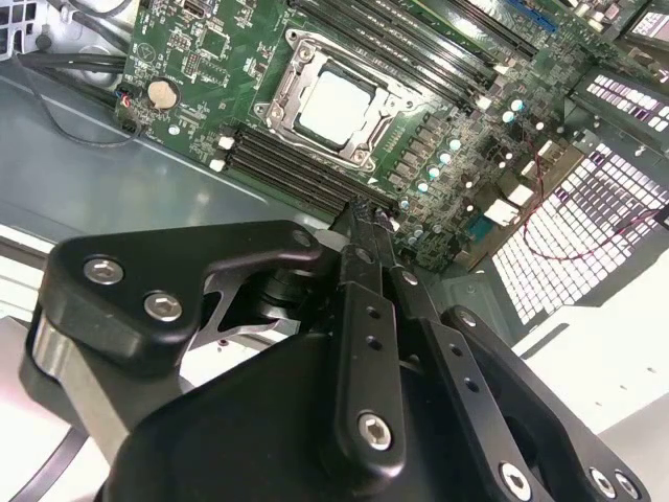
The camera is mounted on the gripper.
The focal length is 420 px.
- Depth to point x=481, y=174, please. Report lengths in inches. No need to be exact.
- The depth is 13in.
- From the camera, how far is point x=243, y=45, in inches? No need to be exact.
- It's 11in away.
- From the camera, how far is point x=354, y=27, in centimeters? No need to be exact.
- I'd estimate 27cm.
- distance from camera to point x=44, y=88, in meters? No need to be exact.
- Depth: 0.30m.
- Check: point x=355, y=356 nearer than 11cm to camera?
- Yes
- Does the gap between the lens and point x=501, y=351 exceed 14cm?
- No
